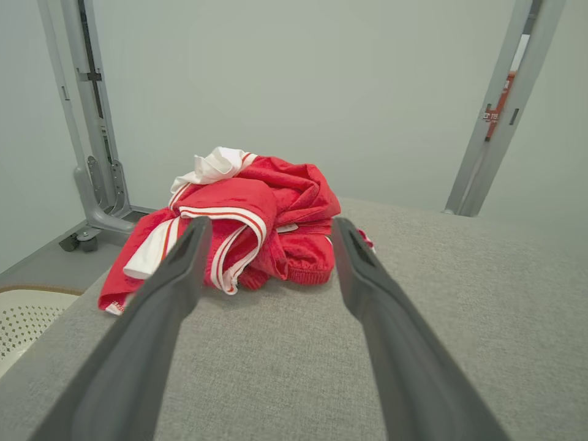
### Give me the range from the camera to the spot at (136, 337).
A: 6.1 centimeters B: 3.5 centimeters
A: 6.1 centimeters

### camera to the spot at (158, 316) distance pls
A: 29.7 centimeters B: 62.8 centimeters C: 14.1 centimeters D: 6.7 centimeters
D: 6.7 centimeters

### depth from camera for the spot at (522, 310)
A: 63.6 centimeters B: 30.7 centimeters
B: 30.7 centimeters

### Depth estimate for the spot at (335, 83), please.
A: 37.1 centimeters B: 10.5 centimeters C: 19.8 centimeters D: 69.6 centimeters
D: 69.6 centimeters

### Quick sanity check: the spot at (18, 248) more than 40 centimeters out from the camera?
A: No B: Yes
B: Yes

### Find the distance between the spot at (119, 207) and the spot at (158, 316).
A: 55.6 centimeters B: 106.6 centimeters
B: 106.6 centimeters

